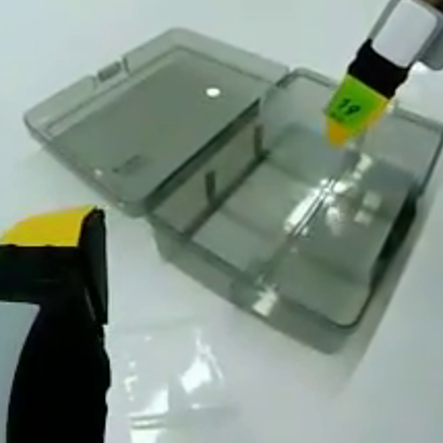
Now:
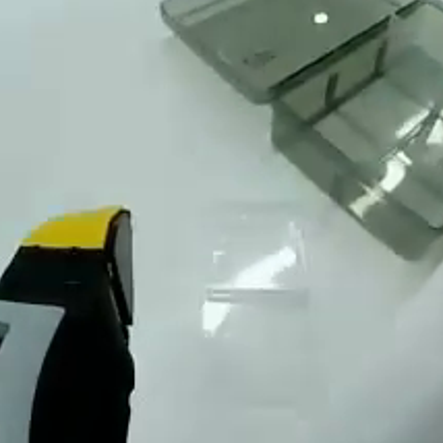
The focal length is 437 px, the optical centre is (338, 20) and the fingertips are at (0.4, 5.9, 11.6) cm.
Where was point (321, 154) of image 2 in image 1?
[209, 263]
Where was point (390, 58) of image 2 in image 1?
[269, 141]
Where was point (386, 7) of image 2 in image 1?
[256, 87]
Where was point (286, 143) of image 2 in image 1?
[173, 253]
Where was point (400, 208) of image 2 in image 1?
[303, 308]
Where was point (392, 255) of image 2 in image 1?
[309, 352]
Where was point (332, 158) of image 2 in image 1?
[219, 267]
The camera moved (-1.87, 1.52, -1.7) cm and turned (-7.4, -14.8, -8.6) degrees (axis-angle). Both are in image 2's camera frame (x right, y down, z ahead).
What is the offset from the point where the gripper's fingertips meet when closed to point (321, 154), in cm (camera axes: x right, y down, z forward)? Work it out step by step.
In image 1: (209, 263)
Lens distortion: too large to triangulate
Depth ≈ 21.0 cm
Right of the camera ≈ -0.8 cm
Down from the camera ≈ 6.7 cm
Offset = (right, down, depth) − fingertips = (-0.8, 6.7, 21.0) − (0.4, 5.9, 11.6) = (-1.2, 0.8, 9.4) cm
Between the fingers? no
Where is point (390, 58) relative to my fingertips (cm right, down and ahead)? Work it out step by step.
In image 1: (269, 141)
Lens distortion: too large to triangulate
Depth ≈ 32.1 cm
Right of the camera = (x − centre x) × depth ÷ focal length = (390 − 338) × 32.1 ÷ 437 = 3.8 cm
Down from the camera = (y − centre y) × depth ÷ focal length = (58 − 20) × 32.1 ÷ 437 = 2.8 cm
Offset = (right, down, depth) − fingertips = (3.8, 2.8, 32.1) − (0.4, 5.9, 11.6) = (3.4, -3.1, 20.5) cm
Between the fingers? no
